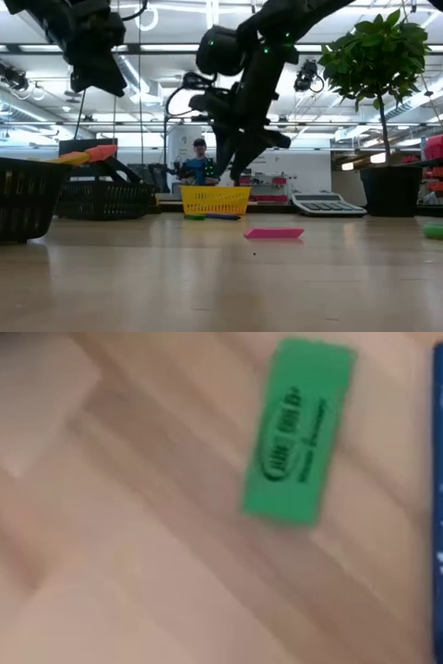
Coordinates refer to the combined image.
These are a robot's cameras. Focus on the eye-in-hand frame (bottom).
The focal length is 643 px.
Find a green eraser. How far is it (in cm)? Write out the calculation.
Pixel: (299, 436)
Opposite edges: (277, 522), (317, 341)
Apparent size = sqrt((317 - 277)**2 + (522 - 341)**2) = 185 px
Physical size ~ 4.9 cm
Depth = focal length * physical size / apparent size = 643 * 4.9 / 185 = 17.0 cm
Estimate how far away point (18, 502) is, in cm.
19.2
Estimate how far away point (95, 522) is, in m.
0.19
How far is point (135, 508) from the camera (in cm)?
18.5
